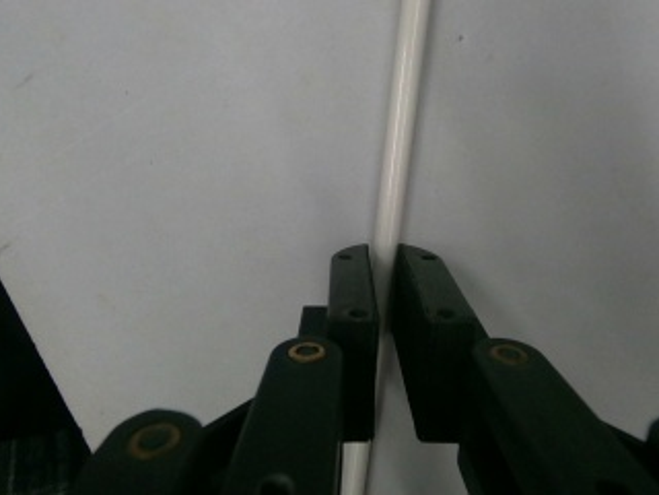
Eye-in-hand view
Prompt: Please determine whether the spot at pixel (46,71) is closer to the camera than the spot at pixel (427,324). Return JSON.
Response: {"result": false}

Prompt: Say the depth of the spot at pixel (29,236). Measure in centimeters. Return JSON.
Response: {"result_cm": 11.6}

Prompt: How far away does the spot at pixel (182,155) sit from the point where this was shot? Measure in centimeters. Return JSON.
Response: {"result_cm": 11.1}

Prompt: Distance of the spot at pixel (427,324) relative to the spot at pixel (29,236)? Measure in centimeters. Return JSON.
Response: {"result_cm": 10.5}

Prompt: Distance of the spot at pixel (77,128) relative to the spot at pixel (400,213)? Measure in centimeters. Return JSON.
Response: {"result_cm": 8.4}

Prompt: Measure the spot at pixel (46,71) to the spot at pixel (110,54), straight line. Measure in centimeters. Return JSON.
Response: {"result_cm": 1.7}

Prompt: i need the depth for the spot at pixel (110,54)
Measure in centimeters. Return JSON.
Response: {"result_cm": 11.1}

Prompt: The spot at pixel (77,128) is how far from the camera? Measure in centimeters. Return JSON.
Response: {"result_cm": 11.3}

